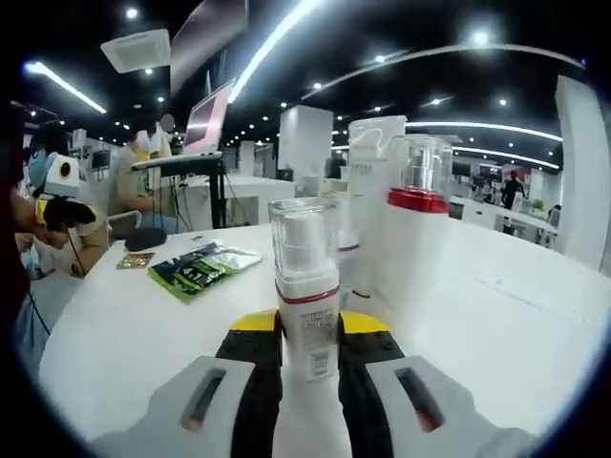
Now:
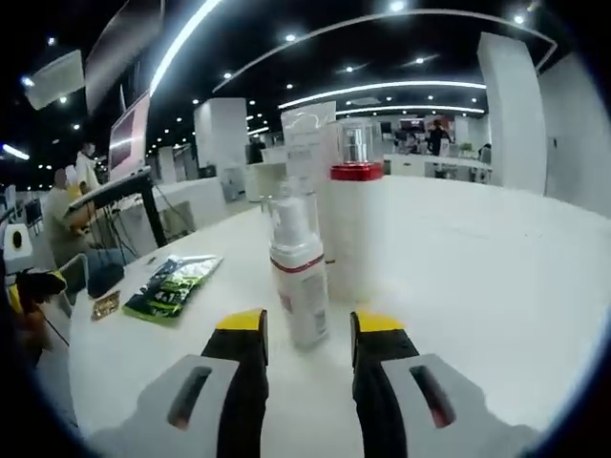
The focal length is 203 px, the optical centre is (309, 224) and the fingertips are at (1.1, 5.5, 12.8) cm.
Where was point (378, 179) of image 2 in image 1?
[438, 214]
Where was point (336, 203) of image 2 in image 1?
[386, 231]
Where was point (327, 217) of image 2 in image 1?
[375, 245]
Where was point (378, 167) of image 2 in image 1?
[441, 200]
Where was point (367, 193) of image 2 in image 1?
[422, 226]
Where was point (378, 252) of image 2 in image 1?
[417, 299]
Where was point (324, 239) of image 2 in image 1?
[357, 269]
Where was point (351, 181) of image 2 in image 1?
[409, 210]
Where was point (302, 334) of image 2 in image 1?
[299, 369]
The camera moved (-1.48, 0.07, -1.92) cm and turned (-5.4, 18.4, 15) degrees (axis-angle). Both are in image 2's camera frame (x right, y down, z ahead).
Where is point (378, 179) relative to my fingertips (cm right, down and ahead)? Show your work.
In image 1: (438, 214)
Lens distortion: too large to triangulate
Depth by eye ~ 14.7 cm
Right of the camera ~ 5.3 cm
Down from the camera ~ -3.4 cm
Offset = (right, down, depth) - fingertips = (5.3, -3.4, 14.7) - (1.1, 5.5, 12.8) = (4.2, -8.9, 1.9) cm
Between the fingers? no
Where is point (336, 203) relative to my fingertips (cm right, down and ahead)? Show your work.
In image 1: (386, 231)
Lens distortion: too large to triangulate
Depth by eye ~ 16.2 cm
Right of the camera = (x - centre x) * depth / focal length = (336 - 309) * 16.2 / 203 = 2.2 cm
Down from the camera = (y - centre y) * depth / focal length = (203 - 224) * 16.2 / 203 = -1.7 cm
Offset = (right, down, depth) - fingertips = (2.2, -1.7, 16.2) - (1.1, 5.5, 12.8) = (1.1, -7.2, 3.4) cm
Between the fingers? no
